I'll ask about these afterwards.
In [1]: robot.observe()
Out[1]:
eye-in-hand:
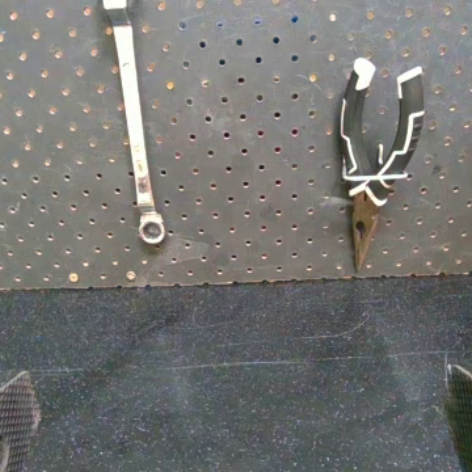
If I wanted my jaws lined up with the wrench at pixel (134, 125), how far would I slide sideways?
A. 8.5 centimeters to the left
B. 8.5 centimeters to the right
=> A. 8.5 centimeters to the left
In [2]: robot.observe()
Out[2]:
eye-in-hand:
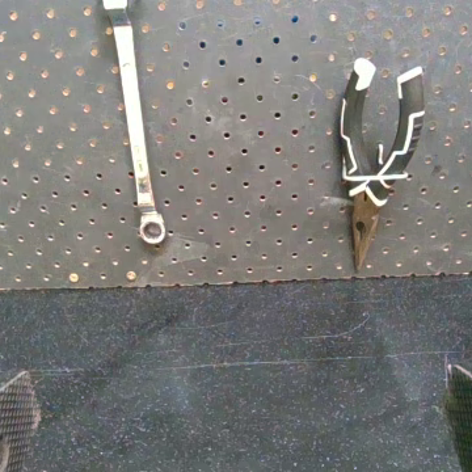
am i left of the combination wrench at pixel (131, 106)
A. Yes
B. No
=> B. No
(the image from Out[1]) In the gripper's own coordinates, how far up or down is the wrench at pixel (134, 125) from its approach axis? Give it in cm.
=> 0.9 centimeters up.
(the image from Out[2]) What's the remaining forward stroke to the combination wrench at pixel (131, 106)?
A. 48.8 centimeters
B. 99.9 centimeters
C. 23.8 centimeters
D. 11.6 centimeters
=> C. 23.8 centimeters
